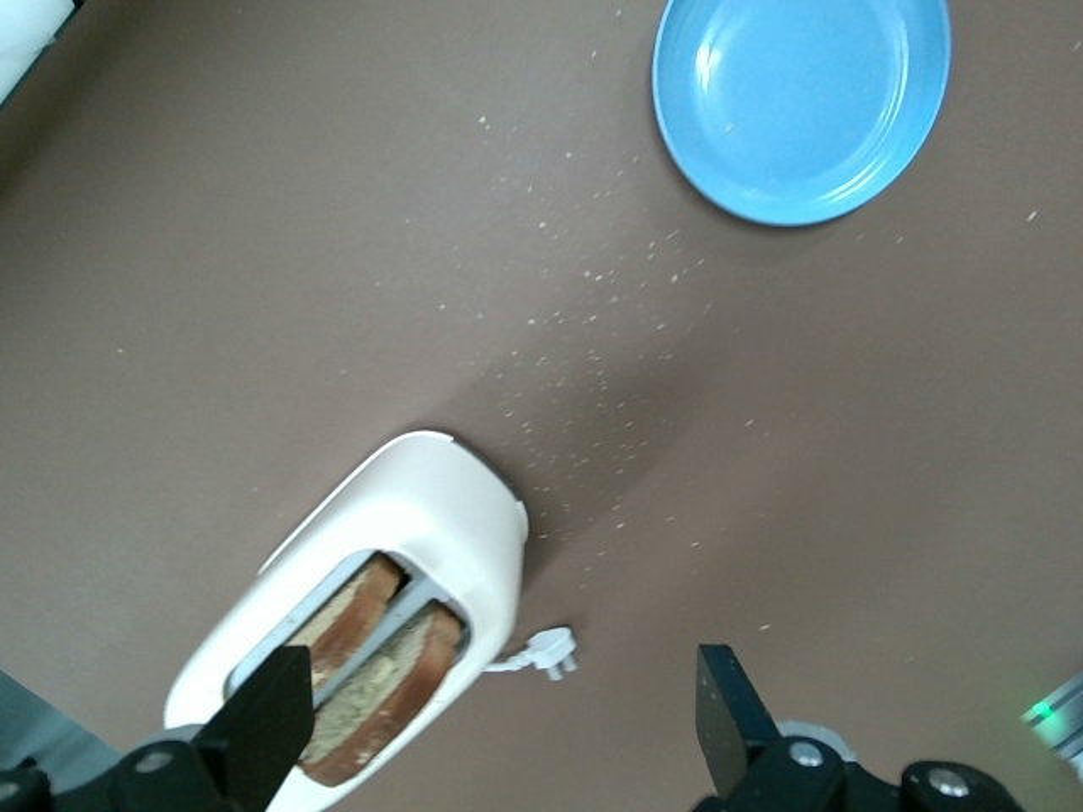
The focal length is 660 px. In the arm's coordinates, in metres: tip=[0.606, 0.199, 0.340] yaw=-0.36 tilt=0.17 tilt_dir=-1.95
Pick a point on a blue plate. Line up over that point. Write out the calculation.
Blue plate: at (796, 105)
Going straight down, the gripper lands at: (535, 379)
Gap right in the picture ≈ 0.188 m
Gap up in the picture ≈ 0.191 m
Picture right, in the arm's axes = (cos(yaw), sin(yaw)) = (cos(-0.36), sin(-0.36)) = (0.936, -0.352)
Picture up, in the arm's axes = (-sin(yaw), cos(yaw)) = (0.352, 0.936)
Move = gap right · picture right + gap up · picture up = 0.188 · (0.936, -0.352) + 0.191 · (0.352, 0.936) = (0.243, 0.113) m
New position = tip + move = (0.606, 0.199) + (0.243, 0.113) = (0.849, 0.312) m
Distance to move = √(0.243² + 0.113²) = 0.268 m
Lined up before moving (within 0.02 m)? 0.268 ≥ 0.02, so no
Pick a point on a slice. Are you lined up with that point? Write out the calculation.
Slice: at (374, 706)
Going straight down, the gripper lands at: (535, 379)
Gap right in the picture ≈ -0.079 m
Gap up in the picture ≈ -0.120 m
Picture right, in the arm's axes = (cos(yaw), sin(yaw)) = (cos(-0.36), sin(-0.36)) = (0.936, -0.352)
Picture up, in the arm's axes = (-sin(yaw), cos(yaw)) = (0.352, 0.936)
Move = gap right · picture right + gap up · picture up = -0.079 · (0.936, -0.352) + (-0.120) · (0.352, 0.936) = (-0.116, -0.085) m
New position = tip + move = (0.606, 0.199) + (-0.116, -0.085) = (0.490, 0.114) m
Distance to move = √((-0.116)² + (-0.085)²) = 0.144 m
Lined up (within 0.02 m)? 0.144 ≥ 0.02, so no
